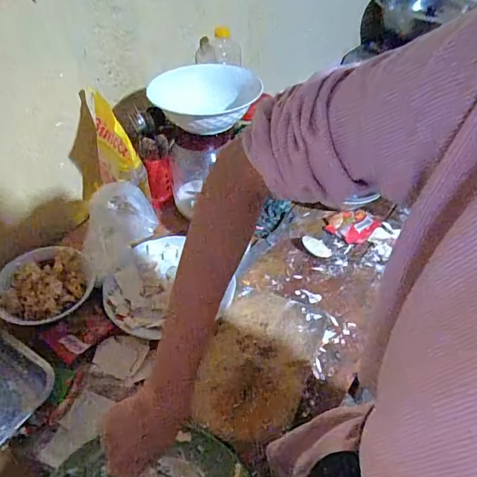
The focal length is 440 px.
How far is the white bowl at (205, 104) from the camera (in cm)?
78.1
